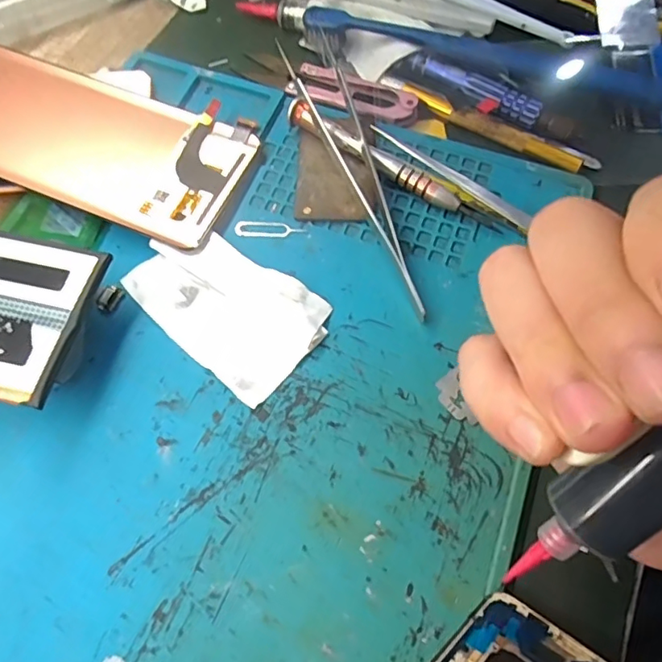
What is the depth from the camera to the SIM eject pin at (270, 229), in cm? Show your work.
Edges: (234, 228), (306, 231)
Physical span parallel to the image plane ≈ 3.3 cm
Span in pixels = √((306 - 234)² + (231 - 228)²) = 72 px
Focal length ≈ 530 px
Depth = focal length · physical span / span in pixels = 530 · 3.3 / 72 = 24.3 cm
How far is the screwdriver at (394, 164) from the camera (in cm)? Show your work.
Edges: (289, 107), (500, 232)
Physical span parallel to the image plane ≈ 11.5 cm
Span in pixels = √((500 - 289)² + (232 - 107)²) = 245 px
Depth = focal length · physical span / span in pixels = 530 · 11.5 / 245 = 24.9 cm
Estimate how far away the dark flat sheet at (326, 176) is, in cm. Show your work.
Edges: (302, 129), (302, 221)
Physical span parallel to the image plane ≈ 4.4 cm
Span in pixels = 221 - 129 = 92 px
Depth = focal length · physical span / span in pixels = 530 · 4.4 / 92 = 25.3 cm
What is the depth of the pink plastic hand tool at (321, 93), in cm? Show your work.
Edges: (245, 58), (419, 105)
Physical span parallel to the image plane ≈ 9.3 cm
Span in pixels = √((419 - 245)² + (105 - 58)²) = 180 px
Depth = focal length · physical span / span in pixels = 530 · 9.3 / 180 = 27.4 cm
